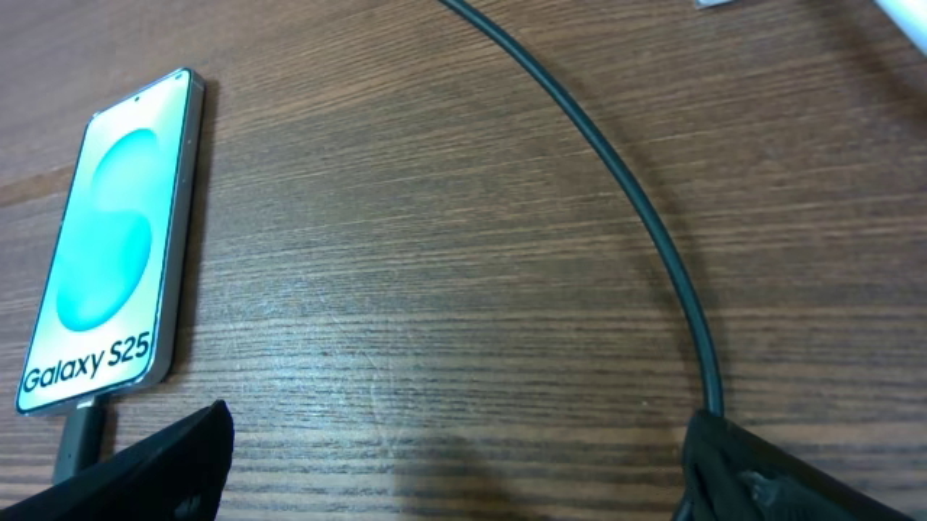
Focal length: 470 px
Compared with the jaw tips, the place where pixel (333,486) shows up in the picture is lower.
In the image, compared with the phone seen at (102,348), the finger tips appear lower.
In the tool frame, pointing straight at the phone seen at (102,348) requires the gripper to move down.
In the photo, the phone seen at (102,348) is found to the left of the gripper.
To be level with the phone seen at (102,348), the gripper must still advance 2.5 inches.
